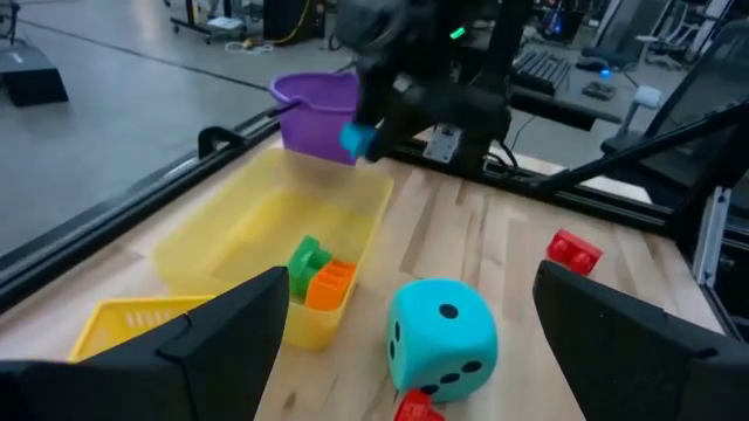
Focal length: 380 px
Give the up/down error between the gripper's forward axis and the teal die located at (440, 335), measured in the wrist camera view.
Looks like 13.8 cm down.
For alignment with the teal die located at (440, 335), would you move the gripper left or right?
Right, I think.
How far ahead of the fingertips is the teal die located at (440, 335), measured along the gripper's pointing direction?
About 15.4 cm along the axis.
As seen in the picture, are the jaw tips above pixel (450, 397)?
Yes.
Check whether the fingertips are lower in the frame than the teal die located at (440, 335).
No.
